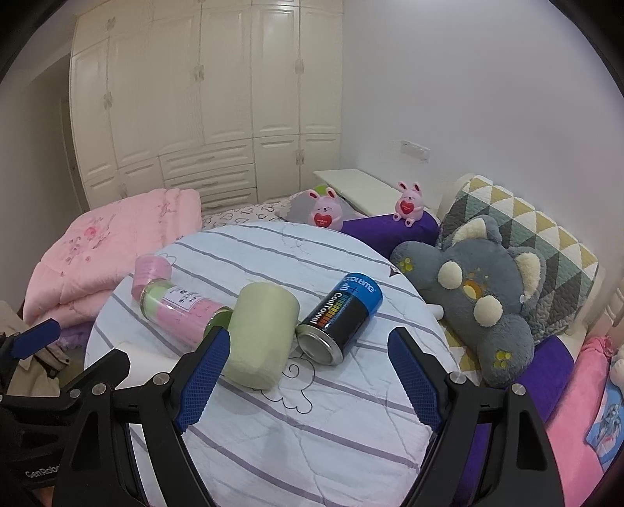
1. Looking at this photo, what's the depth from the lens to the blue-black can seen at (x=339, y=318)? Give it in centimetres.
That's 25.0 cm.
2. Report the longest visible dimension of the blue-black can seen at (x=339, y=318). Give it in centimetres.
It's 12.3 cm long.
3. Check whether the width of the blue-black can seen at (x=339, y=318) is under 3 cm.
Nope
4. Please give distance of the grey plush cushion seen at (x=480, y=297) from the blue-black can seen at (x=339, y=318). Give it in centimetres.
I get 58.1 cm.
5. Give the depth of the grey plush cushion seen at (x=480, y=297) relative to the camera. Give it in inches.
22.7 in or so.
